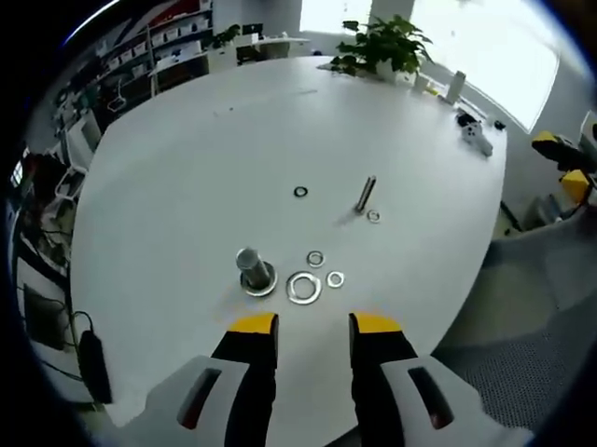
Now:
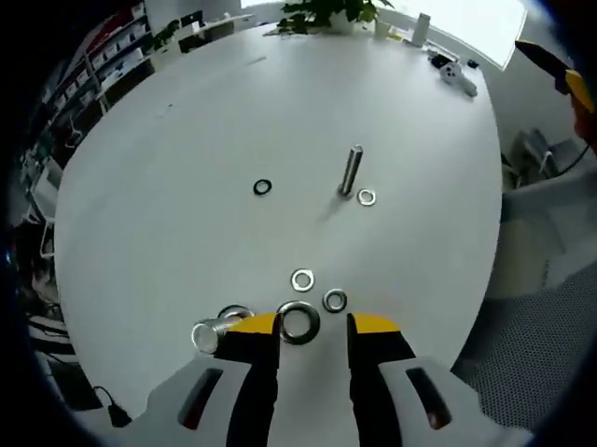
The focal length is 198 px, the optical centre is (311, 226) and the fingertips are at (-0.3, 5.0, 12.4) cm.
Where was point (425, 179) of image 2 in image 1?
[425, 213]
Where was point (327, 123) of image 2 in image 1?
[357, 157]
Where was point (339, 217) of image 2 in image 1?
[351, 226]
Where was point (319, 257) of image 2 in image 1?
[331, 249]
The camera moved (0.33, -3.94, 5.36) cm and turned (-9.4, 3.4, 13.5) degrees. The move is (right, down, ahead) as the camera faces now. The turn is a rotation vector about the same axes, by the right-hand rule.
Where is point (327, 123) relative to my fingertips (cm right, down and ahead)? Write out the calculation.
In image 1: (357, 157)
Lens distortion: too large to triangulate
Estimated depth ≈ 22.7 cm
Right of the camera ≈ 2.1 cm
Down from the camera ≈ -13.2 cm
From the fingertips = (right, down, depth) - fingertips = (2.1, -13.2, 22.7) - (-0.3, 5.0, 12.4) = (2.4, -18.2, 10.3) cm
Between the fingers? no
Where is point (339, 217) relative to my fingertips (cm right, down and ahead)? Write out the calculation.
In image 1: (351, 226)
Lens distortion: small
Without the rotation = (351, 226) rotated by (9.4, -3.4, -13.5) degrees = (335, 186)
Parallax in y = 186 - 217 = -31 px
Pixels from centre = 186 - 226 = -40 px
Depth = (focal length × move down - pixels from centre × move ahead) / parallax = (198 × (-3.94) - (-40) × 5.36) / (-31) = (-780.12 - (-214.4)) / (-31) = -565.72 / (-31) = 18.2 cm
Right of the camera = (x - centre x) × depth / focal length = (339 - 311) × 18.2 / 198 = 2.6 cm
Down from the camera = (y - centre y) × depth / focal length = (217 - 226) × 18.2 / 198 = -0.8 cm
From the fingertips = (right, down, depth) - fingertips = (2.6, -0.8, 18.2) - (-0.3, 5.0, 12.4) = (2.9, -5.8, 5.8) cm
Between the fingers? no
